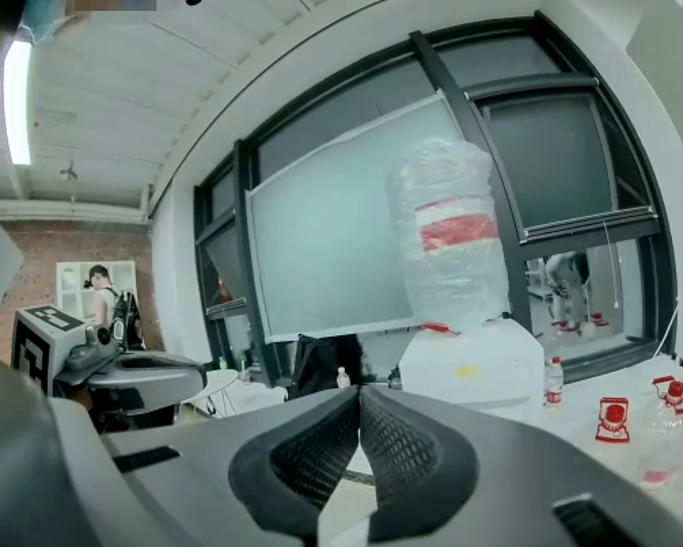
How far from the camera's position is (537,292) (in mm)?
805

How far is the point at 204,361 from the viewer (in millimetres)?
2088

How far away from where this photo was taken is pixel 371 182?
4.054ft

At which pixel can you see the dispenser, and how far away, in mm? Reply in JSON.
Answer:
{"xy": [473, 367], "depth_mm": 346}

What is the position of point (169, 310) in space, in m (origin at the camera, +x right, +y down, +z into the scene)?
(-2.288, 0.455, 2.258)

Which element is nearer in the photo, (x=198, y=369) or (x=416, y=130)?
(x=198, y=369)

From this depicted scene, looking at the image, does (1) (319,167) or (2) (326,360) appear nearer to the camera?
(2) (326,360)

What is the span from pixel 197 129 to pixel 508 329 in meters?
2.980

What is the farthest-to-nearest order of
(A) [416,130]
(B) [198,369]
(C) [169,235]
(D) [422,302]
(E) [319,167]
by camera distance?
1. (C) [169,235]
2. (E) [319,167]
3. (A) [416,130]
4. (D) [422,302]
5. (B) [198,369]

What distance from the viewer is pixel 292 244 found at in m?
1.554

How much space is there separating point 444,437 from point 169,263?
310.0cm

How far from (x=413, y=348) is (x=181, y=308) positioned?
260.8 cm

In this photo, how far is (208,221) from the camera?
245.9 cm

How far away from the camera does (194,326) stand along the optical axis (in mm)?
2132

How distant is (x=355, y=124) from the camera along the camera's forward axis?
1.355m

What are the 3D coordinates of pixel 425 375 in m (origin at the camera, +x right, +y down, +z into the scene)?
(0.185, 0.226, 0.399)

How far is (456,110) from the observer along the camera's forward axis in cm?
86.8

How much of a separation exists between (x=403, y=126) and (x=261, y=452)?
1.529m
